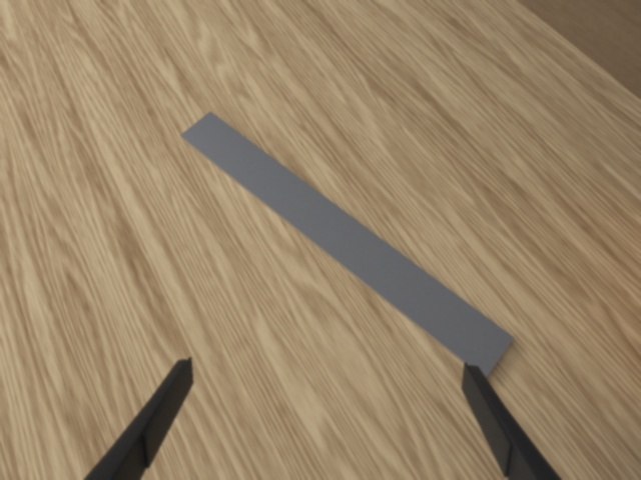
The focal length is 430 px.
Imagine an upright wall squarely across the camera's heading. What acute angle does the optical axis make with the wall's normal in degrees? 65 deg
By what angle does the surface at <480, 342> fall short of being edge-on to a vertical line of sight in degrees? 90 deg
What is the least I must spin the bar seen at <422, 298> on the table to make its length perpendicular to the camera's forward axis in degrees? 41 deg
